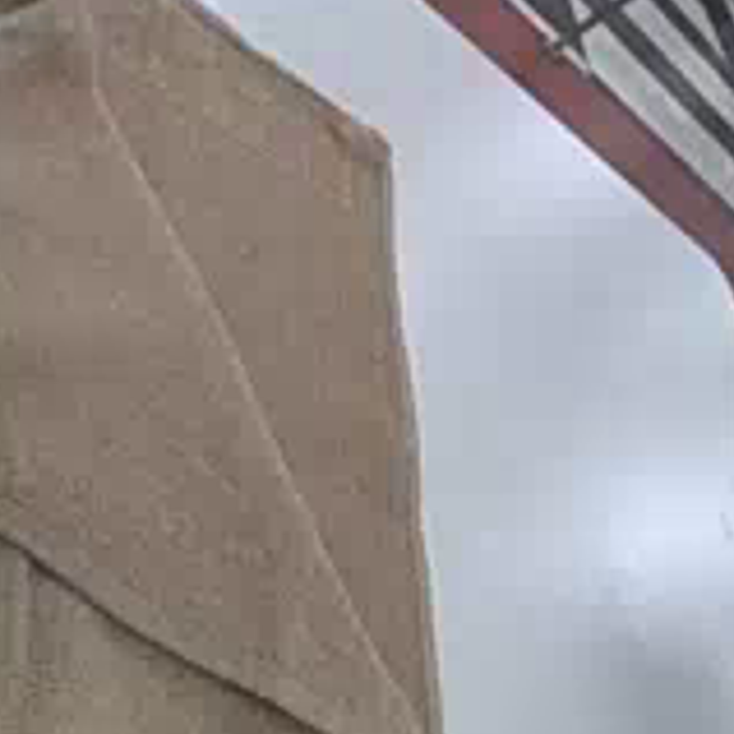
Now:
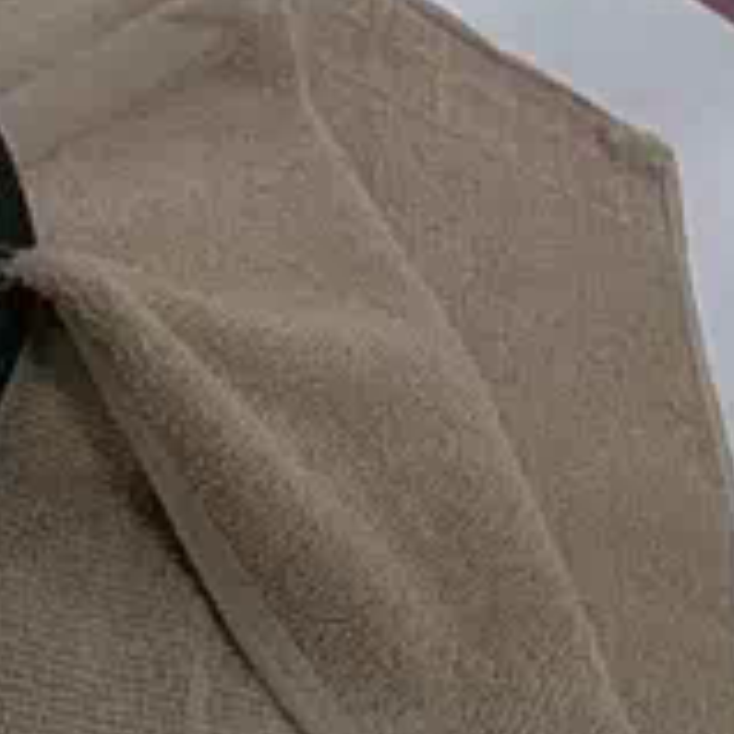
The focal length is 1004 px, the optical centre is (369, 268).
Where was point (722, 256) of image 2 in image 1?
[430, 234]
